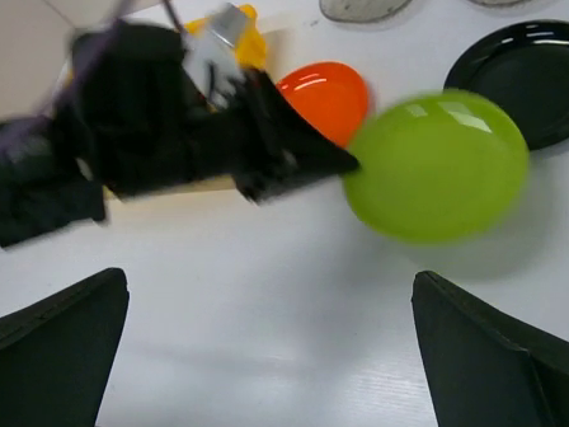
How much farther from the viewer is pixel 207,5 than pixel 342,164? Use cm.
Looks like 39.9 centimetres.
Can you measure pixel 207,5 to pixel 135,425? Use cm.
~64.7 centimetres
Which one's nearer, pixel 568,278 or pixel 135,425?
It looks like pixel 568,278 is nearer.
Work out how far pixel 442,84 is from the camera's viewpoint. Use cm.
Maybe 53.7 centimetres.
